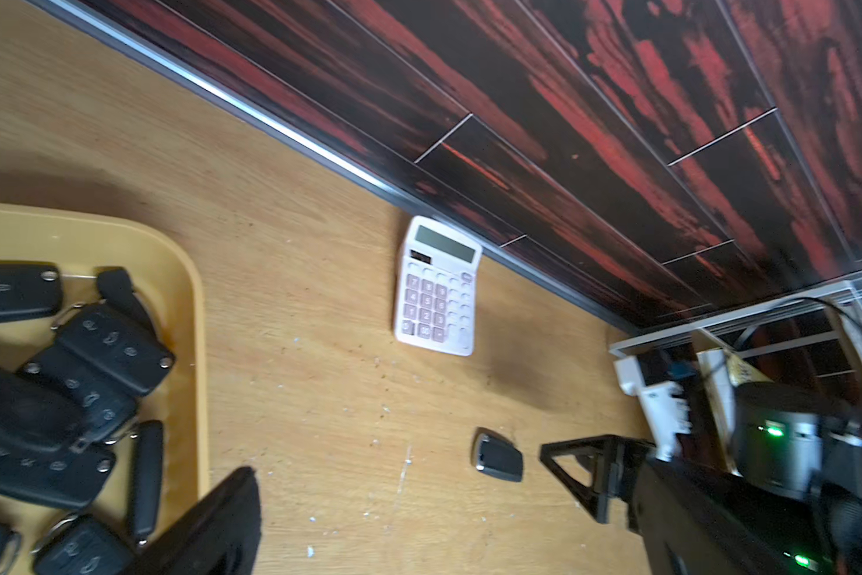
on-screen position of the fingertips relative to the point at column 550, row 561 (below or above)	above
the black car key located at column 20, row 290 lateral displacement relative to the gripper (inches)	11 left
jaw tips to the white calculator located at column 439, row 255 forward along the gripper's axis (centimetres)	40
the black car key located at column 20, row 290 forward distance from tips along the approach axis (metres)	0.16
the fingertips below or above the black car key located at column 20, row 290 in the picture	below
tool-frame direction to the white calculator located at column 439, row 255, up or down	down
